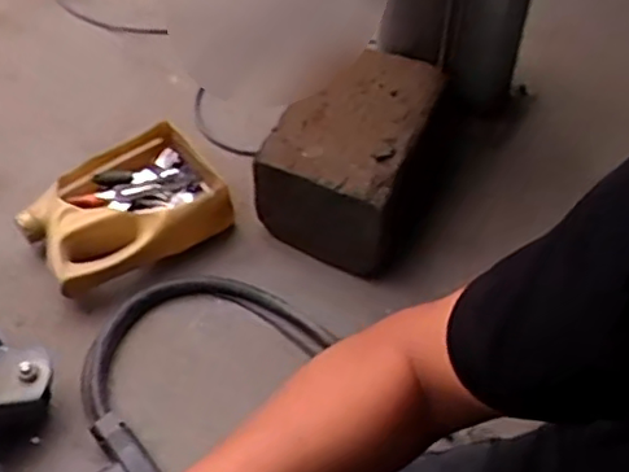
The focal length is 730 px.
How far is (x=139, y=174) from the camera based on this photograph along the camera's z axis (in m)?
1.20

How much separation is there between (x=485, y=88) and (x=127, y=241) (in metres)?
0.69

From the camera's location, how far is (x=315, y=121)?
1103mm

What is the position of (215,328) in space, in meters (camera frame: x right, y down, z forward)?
(-0.141, 0.132, 1.045)

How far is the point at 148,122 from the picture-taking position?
4.372 ft

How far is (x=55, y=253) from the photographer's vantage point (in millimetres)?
1056

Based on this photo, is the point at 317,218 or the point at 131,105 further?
the point at 131,105

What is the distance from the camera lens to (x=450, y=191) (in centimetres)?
122.1

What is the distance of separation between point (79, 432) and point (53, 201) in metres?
0.35

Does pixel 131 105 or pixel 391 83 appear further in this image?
pixel 131 105

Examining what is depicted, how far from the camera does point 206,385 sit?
1.00 metres

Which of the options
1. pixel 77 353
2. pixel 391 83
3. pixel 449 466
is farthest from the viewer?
pixel 391 83

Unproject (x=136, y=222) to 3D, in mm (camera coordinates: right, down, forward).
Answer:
(-264, -20, 1084)

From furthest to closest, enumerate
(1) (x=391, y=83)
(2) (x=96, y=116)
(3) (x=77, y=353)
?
(2) (x=96, y=116), (1) (x=391, y=83), (3) (x=77, y=353)

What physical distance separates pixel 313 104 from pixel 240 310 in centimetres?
33.3

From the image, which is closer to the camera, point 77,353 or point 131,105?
point 77,353

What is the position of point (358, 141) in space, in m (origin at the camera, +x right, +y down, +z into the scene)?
(0.064, -0.136, 1.066)

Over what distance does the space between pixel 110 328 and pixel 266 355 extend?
8.58 inches

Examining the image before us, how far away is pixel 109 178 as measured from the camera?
1.16 meters

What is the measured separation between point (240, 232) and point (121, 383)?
0.31m

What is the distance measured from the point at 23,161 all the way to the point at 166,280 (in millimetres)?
386

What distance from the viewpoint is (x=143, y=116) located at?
1331 mm

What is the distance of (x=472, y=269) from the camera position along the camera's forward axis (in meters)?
1.17
